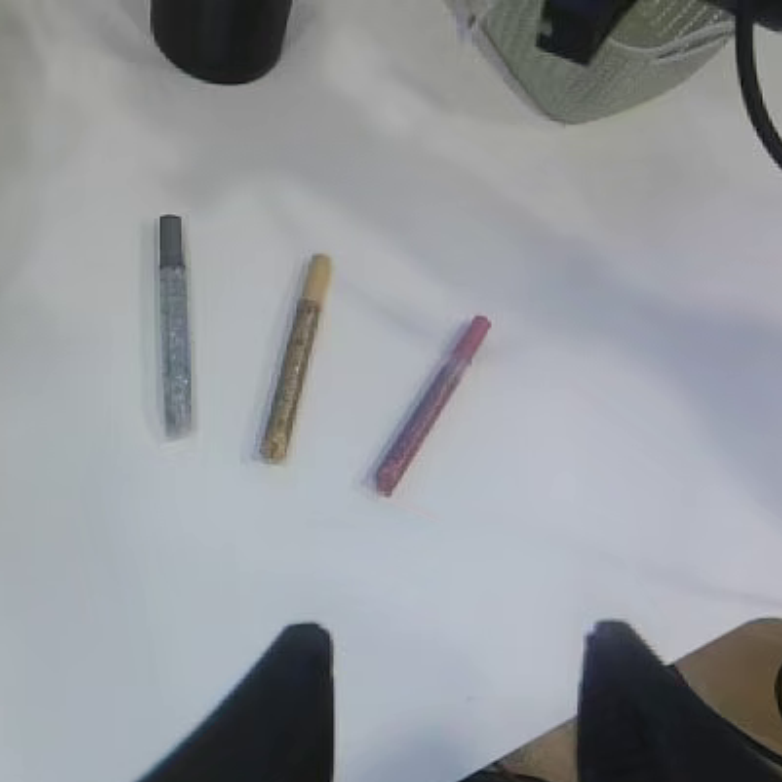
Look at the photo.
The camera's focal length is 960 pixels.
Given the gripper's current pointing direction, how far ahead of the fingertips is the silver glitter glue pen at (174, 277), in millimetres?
420 mm
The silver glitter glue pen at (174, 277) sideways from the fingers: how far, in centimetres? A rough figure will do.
15 cm to the left
